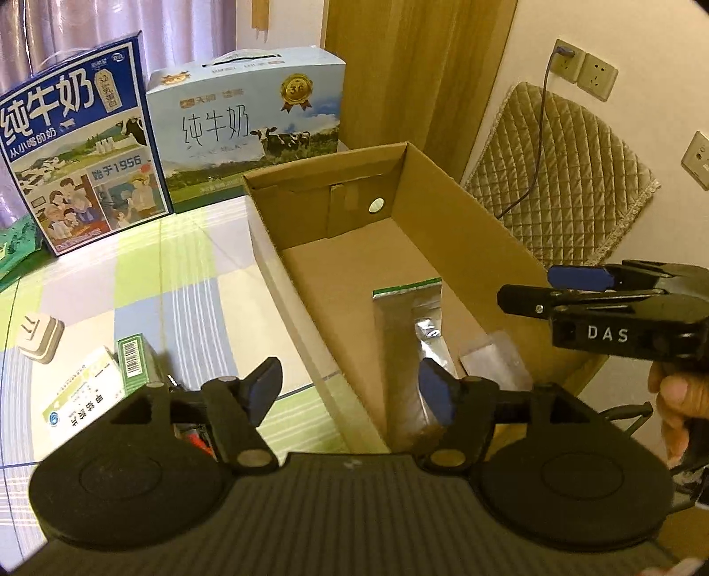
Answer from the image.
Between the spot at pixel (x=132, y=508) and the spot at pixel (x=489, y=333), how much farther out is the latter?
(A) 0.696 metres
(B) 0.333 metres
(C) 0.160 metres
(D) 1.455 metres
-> B
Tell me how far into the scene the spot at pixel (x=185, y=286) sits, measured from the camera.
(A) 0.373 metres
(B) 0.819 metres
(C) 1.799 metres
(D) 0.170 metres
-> A
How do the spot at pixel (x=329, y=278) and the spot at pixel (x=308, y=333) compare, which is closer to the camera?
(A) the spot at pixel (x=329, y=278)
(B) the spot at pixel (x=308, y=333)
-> B
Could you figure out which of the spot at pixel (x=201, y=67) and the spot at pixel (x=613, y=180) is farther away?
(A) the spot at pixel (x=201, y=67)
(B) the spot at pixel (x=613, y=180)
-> B
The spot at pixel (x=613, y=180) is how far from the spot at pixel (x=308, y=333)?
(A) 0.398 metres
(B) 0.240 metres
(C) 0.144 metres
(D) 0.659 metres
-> D
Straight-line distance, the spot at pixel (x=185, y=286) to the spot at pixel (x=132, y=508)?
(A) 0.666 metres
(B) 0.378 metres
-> B
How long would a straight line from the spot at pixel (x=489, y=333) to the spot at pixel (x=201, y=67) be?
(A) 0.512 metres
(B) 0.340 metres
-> A
